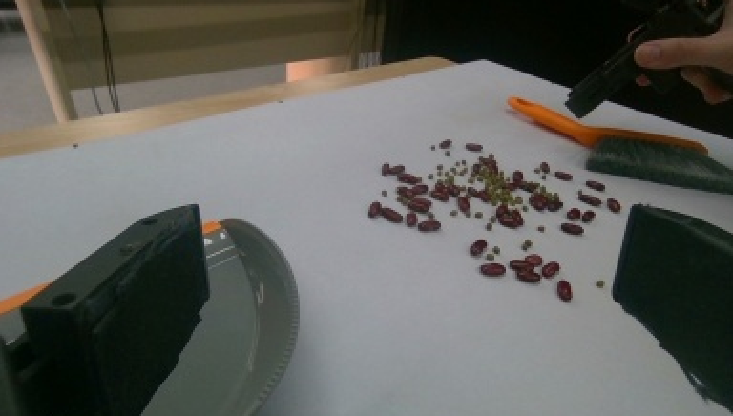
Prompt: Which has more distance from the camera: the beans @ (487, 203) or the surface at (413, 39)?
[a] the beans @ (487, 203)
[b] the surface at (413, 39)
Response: b

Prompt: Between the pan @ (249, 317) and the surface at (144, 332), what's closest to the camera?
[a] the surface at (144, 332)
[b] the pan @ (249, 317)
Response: a

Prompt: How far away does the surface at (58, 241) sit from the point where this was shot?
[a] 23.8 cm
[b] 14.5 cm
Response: a

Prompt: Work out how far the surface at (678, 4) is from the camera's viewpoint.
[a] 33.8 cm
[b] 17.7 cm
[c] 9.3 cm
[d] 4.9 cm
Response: a

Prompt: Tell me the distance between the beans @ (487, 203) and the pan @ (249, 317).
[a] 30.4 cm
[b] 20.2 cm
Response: b

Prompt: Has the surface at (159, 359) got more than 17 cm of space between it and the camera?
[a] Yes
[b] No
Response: b

